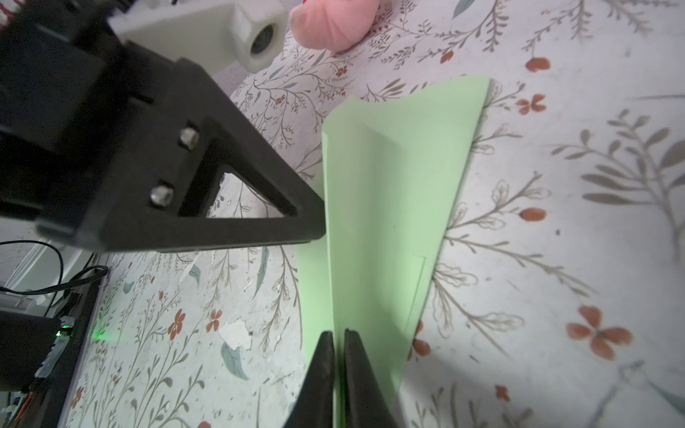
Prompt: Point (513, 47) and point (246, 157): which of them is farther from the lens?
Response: point (513, 47)

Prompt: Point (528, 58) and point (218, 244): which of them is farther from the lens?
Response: point (528, 58)

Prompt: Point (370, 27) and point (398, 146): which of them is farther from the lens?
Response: point (370, 27)

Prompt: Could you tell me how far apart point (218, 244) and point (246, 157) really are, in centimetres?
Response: around 3.3 cm

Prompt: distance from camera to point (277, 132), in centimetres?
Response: around 24.9 cm

